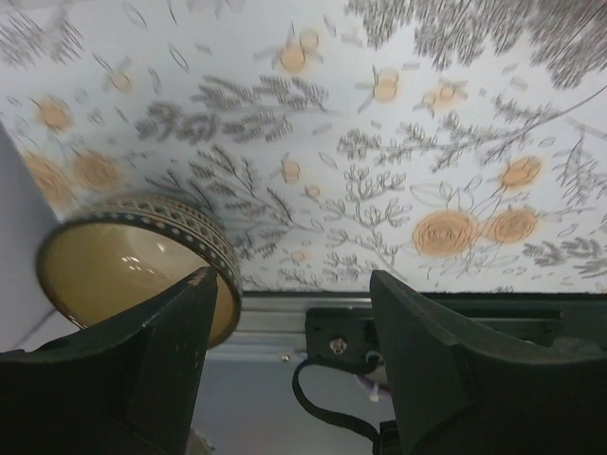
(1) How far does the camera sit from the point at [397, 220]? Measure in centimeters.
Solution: 23.3
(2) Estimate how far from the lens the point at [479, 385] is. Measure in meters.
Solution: 0.061
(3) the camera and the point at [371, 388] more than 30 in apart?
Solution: no
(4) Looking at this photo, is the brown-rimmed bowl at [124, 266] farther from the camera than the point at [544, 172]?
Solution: yes
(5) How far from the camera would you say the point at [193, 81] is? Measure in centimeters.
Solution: 18.7
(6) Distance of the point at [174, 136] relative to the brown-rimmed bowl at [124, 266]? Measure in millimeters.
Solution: 96
